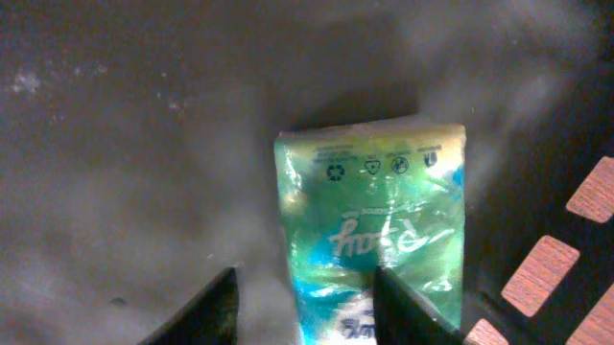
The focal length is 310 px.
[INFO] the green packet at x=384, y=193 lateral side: Right
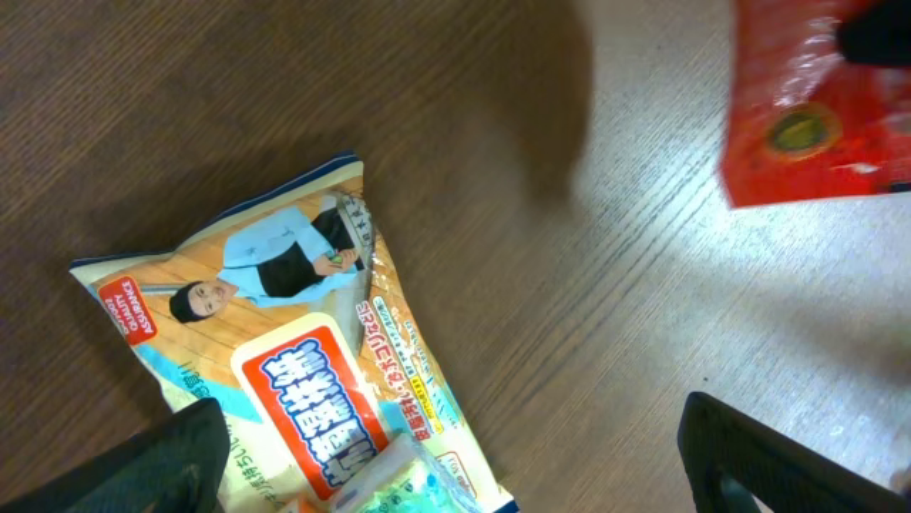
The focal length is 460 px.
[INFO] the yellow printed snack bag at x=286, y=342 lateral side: Left
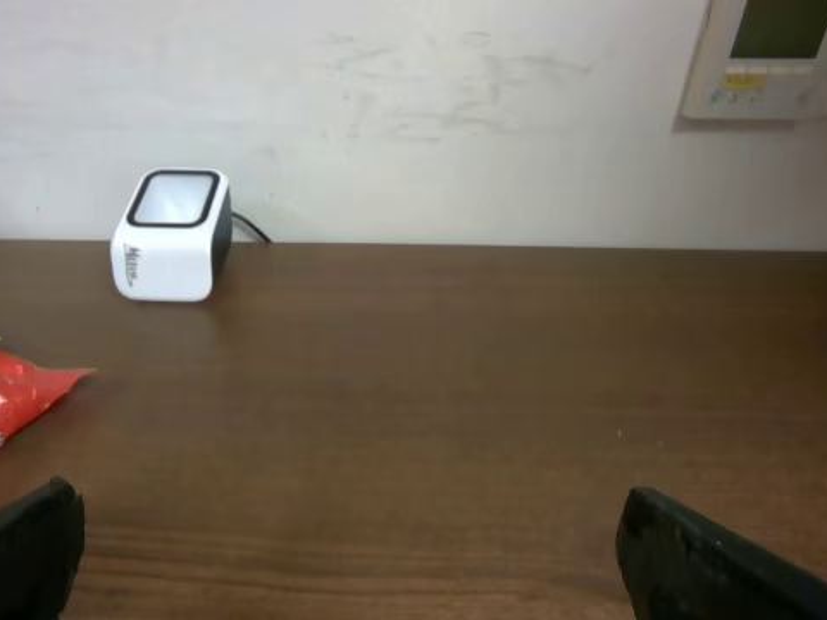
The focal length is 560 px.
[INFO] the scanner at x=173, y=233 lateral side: Left
